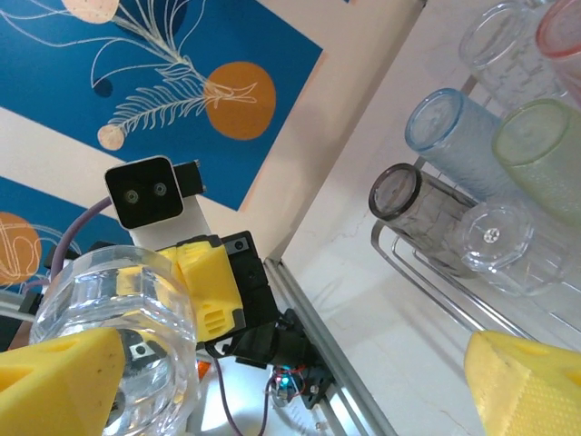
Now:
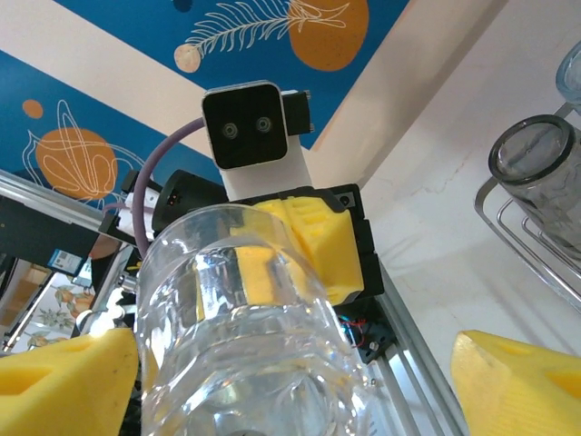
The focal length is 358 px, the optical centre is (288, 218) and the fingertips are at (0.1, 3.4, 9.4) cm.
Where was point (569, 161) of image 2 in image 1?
[420, 195]
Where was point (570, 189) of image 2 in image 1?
[425, 217]
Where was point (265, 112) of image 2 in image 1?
[160, 179]
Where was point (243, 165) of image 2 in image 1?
[146, 224]
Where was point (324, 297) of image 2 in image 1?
[187, 303]
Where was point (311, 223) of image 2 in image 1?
[191, 257]
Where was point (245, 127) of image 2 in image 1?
[144, 193]
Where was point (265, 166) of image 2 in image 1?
[166, 223]
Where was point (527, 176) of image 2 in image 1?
[396, 211]
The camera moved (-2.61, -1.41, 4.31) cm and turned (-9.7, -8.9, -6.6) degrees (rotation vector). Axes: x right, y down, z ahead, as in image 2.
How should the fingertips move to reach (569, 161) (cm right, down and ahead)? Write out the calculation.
Same point in image 1: (420, 195)
Lens distortion: small
With the camera's turn undone = (420, 195) rotated by (9.7, 8.9, 6.6) degrees = (497, 149)
Parallax in x = 497 - 569 = -72 px
Pixels from centre = 497 - 288 = 209 px
Depth = (focal length · move right - pixels from centre · move ahead) / parallax = (358 · (-2.61) - 209 · 4.31) / (-72) = (-934.38 - 900.79) / (-72) = -1835.17 / (-72) = 25.5 cm
Right of the camera ≈ 20.3 cm
Down from the camera ≈ -4.1 cm
From the fingertips = (right, down, depth) - fingertips = (20.3, -4.1, 25.5) - (0.1, 3.4, 9.4) = (20.2, -7.5, 16.1) cm
Between the fingers? no
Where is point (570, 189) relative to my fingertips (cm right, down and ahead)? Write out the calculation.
Same point in image 1: (425, 217)
Lens distortion: small
With the camera's turn undone = (425, 217) rotated by (9.7, 8.9, 6.6) degrees = (498, 174)
Parallax in x = 498 - 570 = -72 px
Pixels from centre = 498 - 288 = 210 px
Depth = (focal length · move right - pixels from centre · move ahead) / parallax = (358 · (-2.61) - 210 · 4.31) / (-72) = (-934.38 - 905.1) / (-72) = -1839.48 / (-72) = 25.5 cm
Right of the camera ≈ 20.3 cm
Down from the camera ≈ -2.1 cm
From the fingertips = (right, down, depth) - fingertips = (20.3, -2.1, 25.5) - (0.1, 3.4, 9.4) = (20.2, -5.5, 16.1) cm
Between the fingers? no
